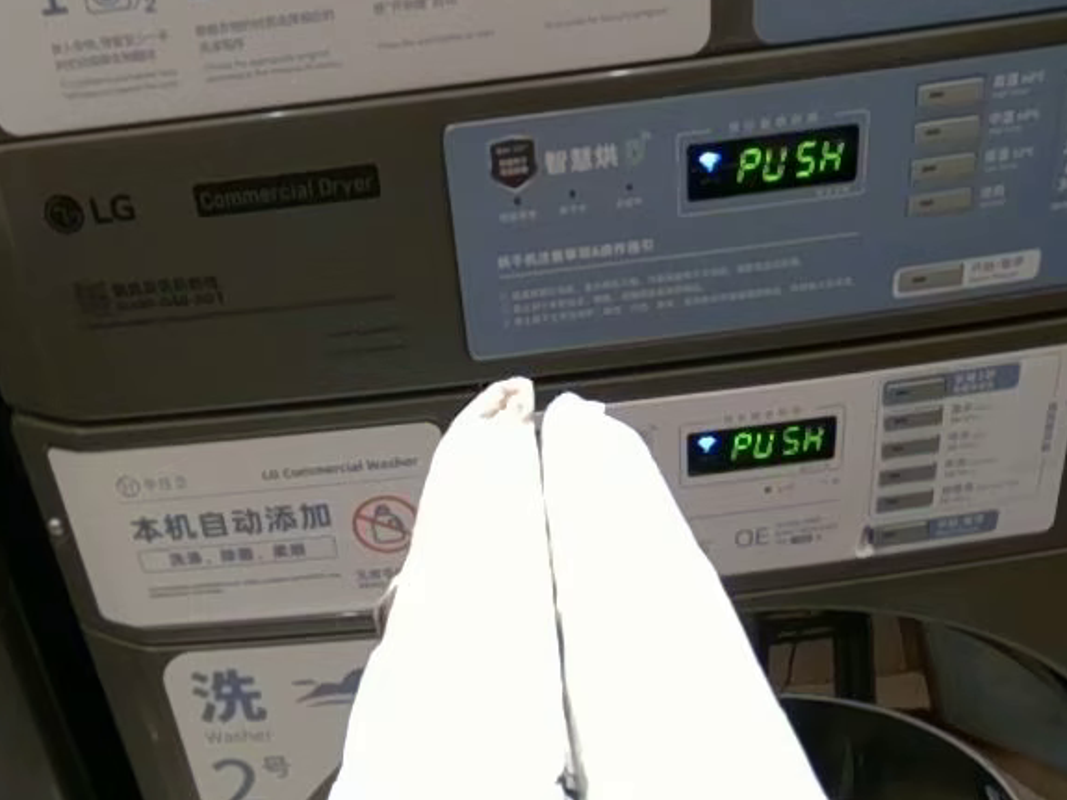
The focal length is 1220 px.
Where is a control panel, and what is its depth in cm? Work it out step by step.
Pixel: (798, 184)
Edges: (791, 82), (822, 319)
Span in pixels = √((822 − 791)² + (319 − 82)²) = 239 px
Real span ≈ 10.3 cm
Distance from the camera = focal length × real span ÷ span in pixels = 1220 × 10.3 ÷ 239 = 52.6 cm
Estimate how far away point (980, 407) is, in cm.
56.1
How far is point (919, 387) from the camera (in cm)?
55.2
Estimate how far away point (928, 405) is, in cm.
55.7
